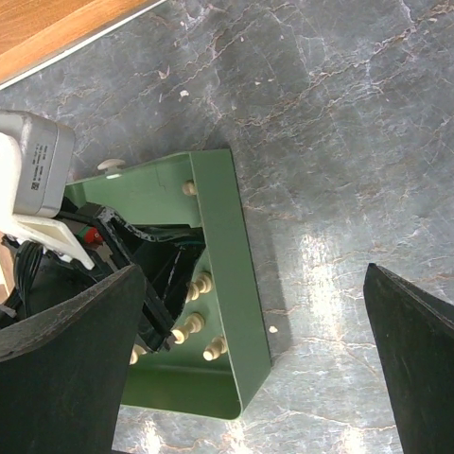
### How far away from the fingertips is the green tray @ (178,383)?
Roughly 25.8 cm

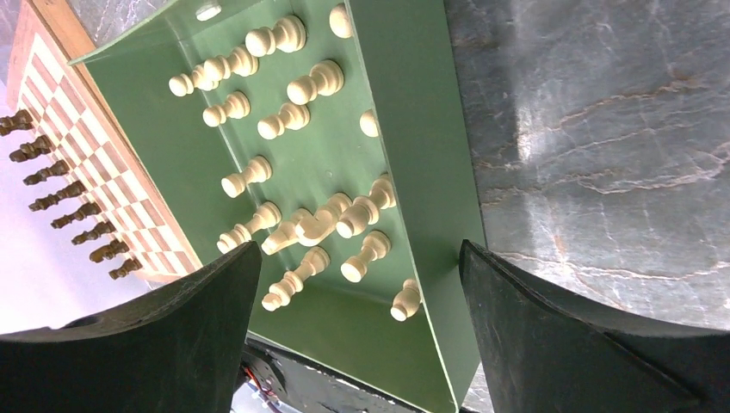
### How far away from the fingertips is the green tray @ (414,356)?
Roughly 8.6 cm

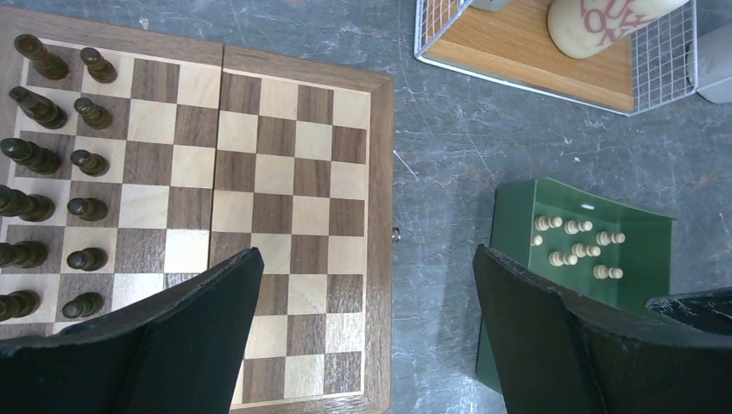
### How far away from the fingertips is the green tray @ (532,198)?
Roughly 24.2 cm

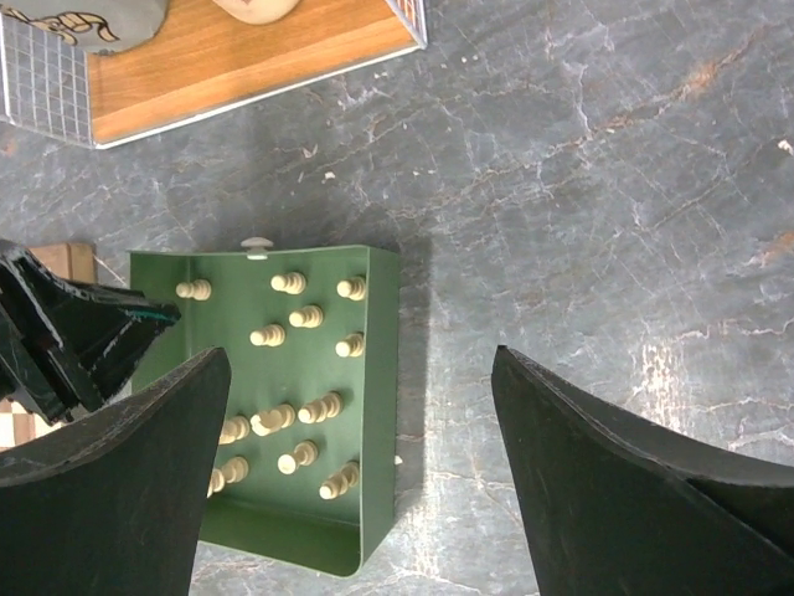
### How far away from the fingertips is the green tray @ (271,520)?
Roughly 28.1 cm

